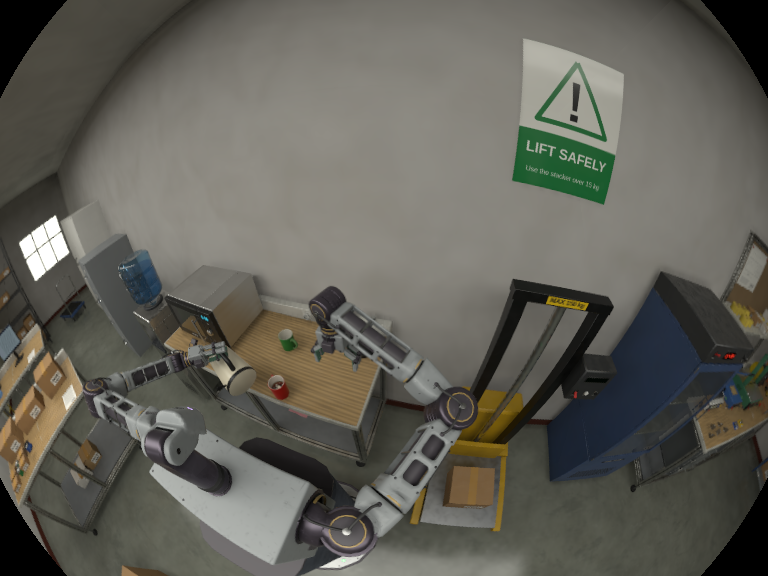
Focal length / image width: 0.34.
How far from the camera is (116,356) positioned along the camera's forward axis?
77.38 inches

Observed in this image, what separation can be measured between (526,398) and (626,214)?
4.390 feet

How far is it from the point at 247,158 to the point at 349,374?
116.5 centimetres

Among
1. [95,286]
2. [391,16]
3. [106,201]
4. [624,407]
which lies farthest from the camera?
[106,201]

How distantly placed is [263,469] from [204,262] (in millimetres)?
1693

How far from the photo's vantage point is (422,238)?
105.8cm

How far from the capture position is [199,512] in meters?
0.254

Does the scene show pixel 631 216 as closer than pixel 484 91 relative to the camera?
No

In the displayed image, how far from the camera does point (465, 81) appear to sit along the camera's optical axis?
2.145 ft

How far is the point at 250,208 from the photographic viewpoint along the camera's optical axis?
1187 mm

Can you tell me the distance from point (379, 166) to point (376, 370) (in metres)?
0.913

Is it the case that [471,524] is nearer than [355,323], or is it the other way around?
[355,323]

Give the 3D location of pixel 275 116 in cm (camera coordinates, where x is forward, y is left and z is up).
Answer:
(87.4, 46.8, 74.0)

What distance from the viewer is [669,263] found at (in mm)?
707

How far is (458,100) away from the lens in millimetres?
703

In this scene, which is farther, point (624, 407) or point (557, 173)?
point (624, 407)

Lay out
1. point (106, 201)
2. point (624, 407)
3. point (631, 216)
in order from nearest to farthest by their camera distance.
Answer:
point (631, 216) → point (624, 407) → point (106, 201)

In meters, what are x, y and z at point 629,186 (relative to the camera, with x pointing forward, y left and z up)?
(0.641, -0.984, 0.407)

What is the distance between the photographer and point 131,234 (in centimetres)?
171.5

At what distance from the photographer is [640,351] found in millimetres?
816

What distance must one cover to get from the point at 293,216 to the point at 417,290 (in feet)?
2.276

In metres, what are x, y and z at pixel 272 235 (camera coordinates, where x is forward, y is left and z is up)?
(1.252, 0.586, 0.276)

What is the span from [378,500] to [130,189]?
2740 mm
